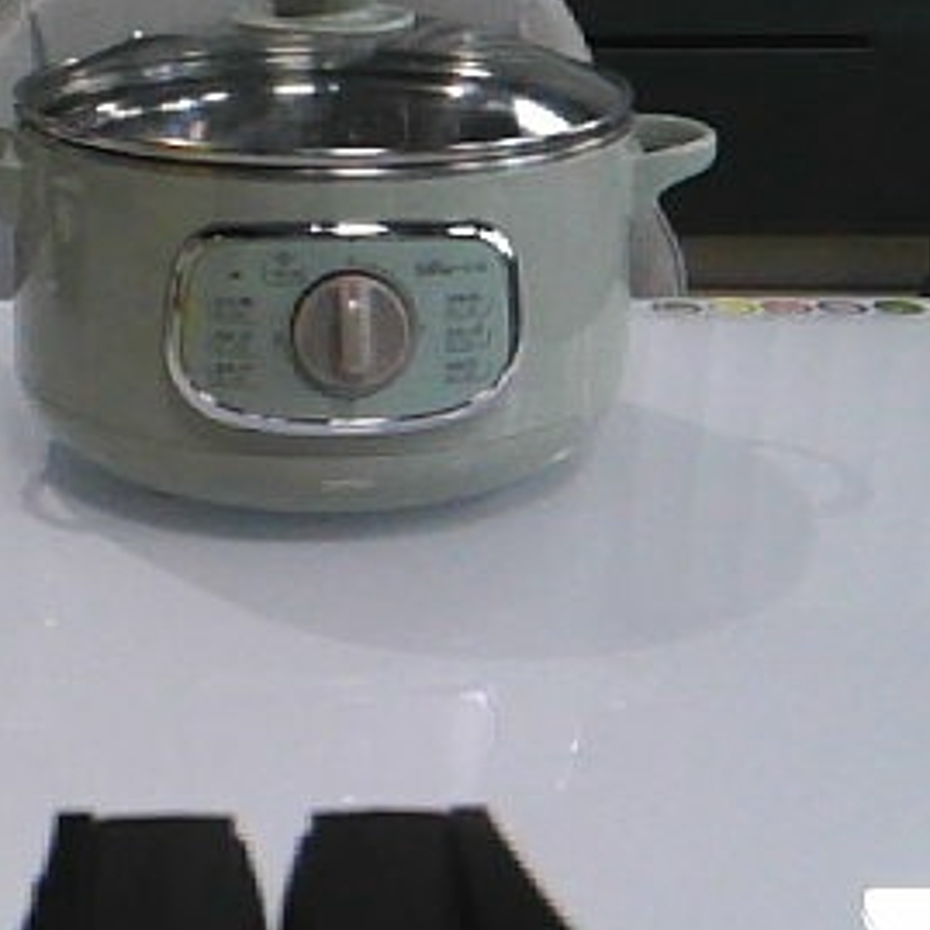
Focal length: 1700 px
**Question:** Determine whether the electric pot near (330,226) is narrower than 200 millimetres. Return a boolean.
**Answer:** False

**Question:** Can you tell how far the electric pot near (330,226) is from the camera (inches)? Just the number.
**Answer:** 22.0

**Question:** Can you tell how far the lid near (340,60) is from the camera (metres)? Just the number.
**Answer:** 0.636

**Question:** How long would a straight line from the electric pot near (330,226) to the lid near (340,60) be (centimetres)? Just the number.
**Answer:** 10.6

